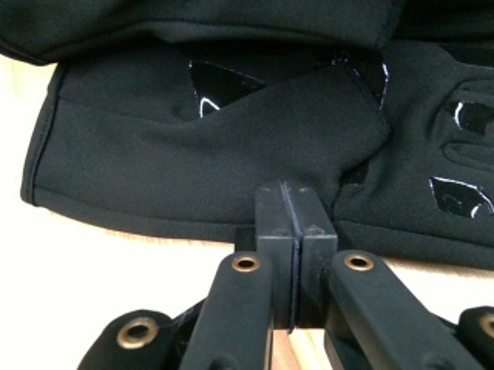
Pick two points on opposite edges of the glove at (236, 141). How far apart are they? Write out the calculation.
Physical size ≈ 12.8 cm
Edge pixels: (33, 133), (377, 148)
Size in pixels = √((377 - 33)² + (148 - 133)²) = 344 px
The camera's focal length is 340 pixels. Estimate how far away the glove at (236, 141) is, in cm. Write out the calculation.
Distance from the camera = focal length · physical size / size in pixels = 340 · 12.8 / 344 = 12.7 cm
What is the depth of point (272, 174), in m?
0.12
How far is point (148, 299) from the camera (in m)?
0.12
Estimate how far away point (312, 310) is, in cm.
7.6
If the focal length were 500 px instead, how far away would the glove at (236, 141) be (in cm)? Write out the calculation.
Distance from the camera = focal length · physical size / size in pixels = 500 · 12.8 / 344 = 18.6 cm
